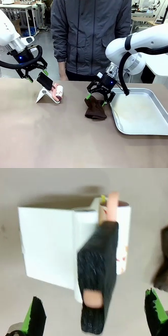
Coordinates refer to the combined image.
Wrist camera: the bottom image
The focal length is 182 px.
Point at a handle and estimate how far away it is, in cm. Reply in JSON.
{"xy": [98, 272], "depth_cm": 12.7}
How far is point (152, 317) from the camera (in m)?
0.112
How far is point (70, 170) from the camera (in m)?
0.237
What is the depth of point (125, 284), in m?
0.377
